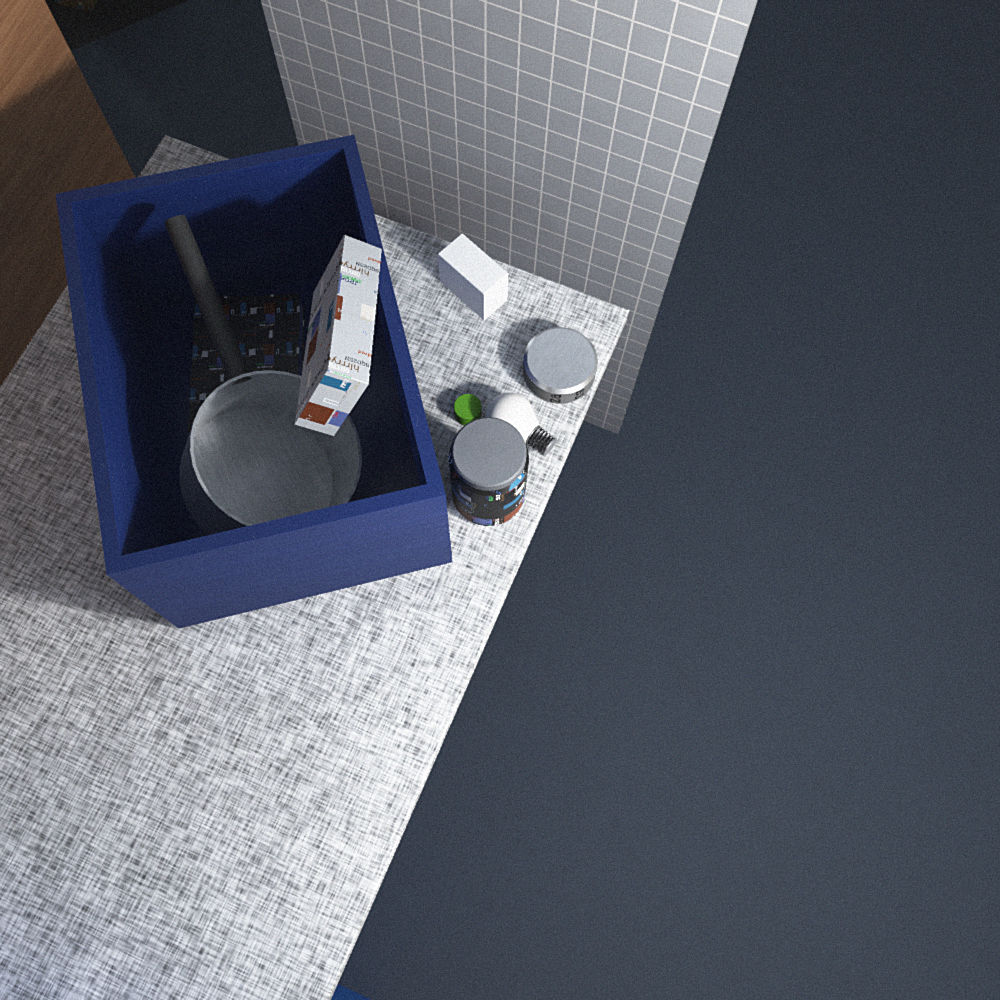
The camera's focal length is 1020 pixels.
In the comparison between the can at pixel (559, 365) and the spot at (549, 545), the closer to the camera is the can at pixel (559, 365).
Relative to the camera, the cylinder at pixel (467, 408) sits at a depth of 1149 mm.
The z-distance from the camera to the spot at (197, 249) is 1006 mm.
Measured in 3D, the distance from the box at pixel (339, 337) to the spot at (197, 249) is 212 mm.
As the crow flies, the can at pixel (559, 365) to the cylinder at pixel (467, 408) is 115 mm.
From the viewpoint of this photo, the box at pixel (339, 337) is 907 mm away.
The range from the camera to the jar at pixel (488, 471) is 1014 mm.
The spot at (152, 515) sits 1027 mm from the camera.
